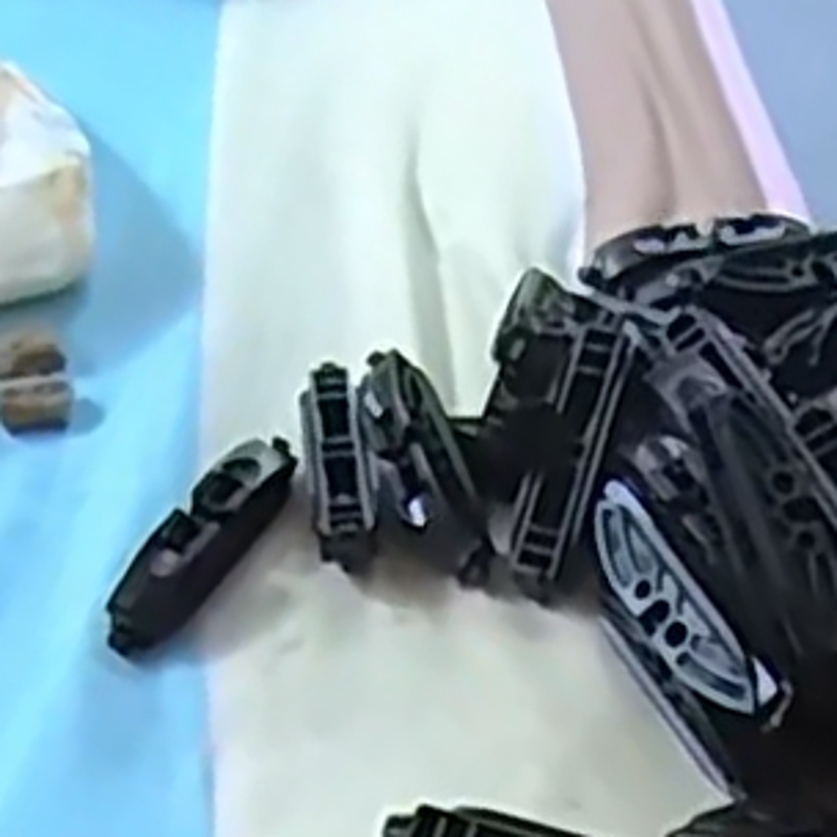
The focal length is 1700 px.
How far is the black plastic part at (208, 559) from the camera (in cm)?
47.4
